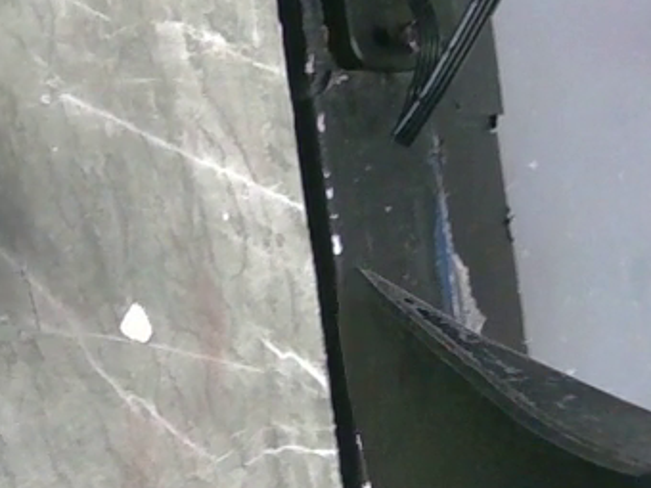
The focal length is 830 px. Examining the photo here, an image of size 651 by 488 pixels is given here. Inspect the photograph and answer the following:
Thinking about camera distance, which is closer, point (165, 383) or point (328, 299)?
point (165, 383)

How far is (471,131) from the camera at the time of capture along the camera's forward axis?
0.337 m

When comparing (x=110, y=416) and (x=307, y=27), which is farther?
(x=307, y=27)

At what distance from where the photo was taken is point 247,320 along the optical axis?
23.3 cm

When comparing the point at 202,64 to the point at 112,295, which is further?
the point at 202,64

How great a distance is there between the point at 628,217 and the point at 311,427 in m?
0.276

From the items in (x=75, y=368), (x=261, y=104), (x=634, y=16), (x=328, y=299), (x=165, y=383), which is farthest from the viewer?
(x=634, y=16)

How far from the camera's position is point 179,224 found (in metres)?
0.214

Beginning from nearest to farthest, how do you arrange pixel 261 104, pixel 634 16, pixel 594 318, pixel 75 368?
pixel 75 368
pixel 261 104
pixel 594 318
pixel 634 16

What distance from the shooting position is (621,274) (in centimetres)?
45.3

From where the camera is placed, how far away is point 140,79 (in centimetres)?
20.6

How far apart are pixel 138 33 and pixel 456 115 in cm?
15.3

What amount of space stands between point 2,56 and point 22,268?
0.157 feet

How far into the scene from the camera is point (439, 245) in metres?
0.312

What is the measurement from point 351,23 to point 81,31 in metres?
0.101

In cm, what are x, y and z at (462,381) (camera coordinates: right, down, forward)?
(1.5, 1.5, 10.0)

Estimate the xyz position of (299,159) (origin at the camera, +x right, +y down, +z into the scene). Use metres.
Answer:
(-0.009, -0.026, 0.261)

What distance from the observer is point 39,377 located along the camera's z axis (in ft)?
0.579

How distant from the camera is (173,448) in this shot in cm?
20.8

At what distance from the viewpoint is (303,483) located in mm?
249

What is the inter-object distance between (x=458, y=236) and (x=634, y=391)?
18.4 centimetres

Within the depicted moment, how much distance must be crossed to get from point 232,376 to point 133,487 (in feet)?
0.141

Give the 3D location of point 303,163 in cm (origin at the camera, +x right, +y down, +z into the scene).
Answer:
(-0.8, -2.5, 26.2)
